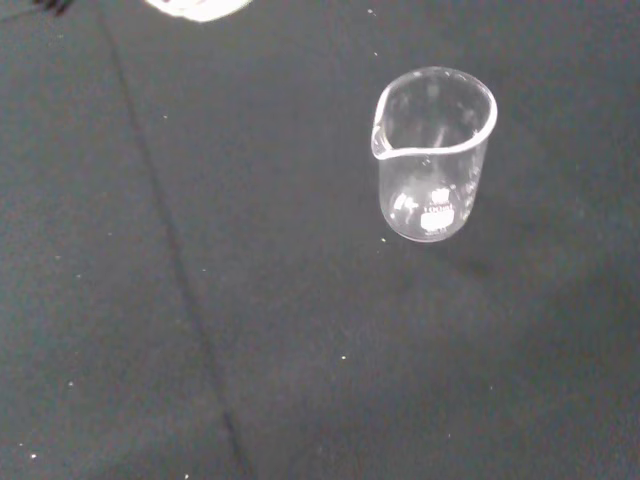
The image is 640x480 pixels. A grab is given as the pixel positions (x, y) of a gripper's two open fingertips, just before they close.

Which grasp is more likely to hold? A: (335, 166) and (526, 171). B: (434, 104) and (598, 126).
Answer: A

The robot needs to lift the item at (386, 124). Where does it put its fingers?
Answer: [[353, 141], [508, 156]]

